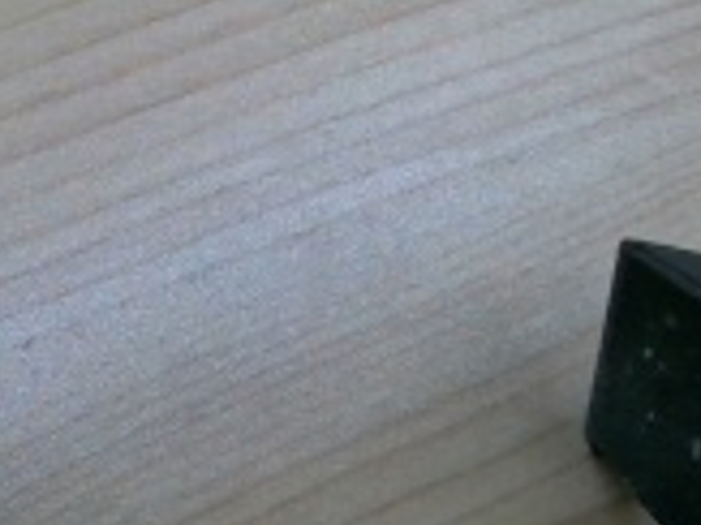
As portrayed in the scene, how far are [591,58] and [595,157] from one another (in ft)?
0.054

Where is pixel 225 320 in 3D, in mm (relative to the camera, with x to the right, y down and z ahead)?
(-15, 7, 111)

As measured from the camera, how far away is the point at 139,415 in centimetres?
10.4

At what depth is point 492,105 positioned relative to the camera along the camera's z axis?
132 mm

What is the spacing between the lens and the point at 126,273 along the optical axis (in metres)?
0.110

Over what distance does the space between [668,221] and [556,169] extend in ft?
0.048

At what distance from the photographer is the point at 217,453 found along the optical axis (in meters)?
0.104

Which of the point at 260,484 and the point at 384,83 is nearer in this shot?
the point at 260,484

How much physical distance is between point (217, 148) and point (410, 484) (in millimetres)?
47

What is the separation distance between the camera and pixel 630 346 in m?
0.094

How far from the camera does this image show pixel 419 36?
0.135m

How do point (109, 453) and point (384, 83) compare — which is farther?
point (384, 83)

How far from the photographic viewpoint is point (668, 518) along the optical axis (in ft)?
0.300

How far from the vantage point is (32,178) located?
0.370 feet

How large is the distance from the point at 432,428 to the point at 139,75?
0.192 feet

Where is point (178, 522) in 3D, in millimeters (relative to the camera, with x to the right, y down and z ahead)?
(-19, 28, 100)

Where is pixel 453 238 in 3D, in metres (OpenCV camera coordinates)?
(0.012, -0.003, 0.122)

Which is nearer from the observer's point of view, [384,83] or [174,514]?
[174,514]

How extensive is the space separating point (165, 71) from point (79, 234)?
0.089 feet

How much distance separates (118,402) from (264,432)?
1.7 centimetres

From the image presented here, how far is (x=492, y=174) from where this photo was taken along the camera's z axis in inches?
5.01
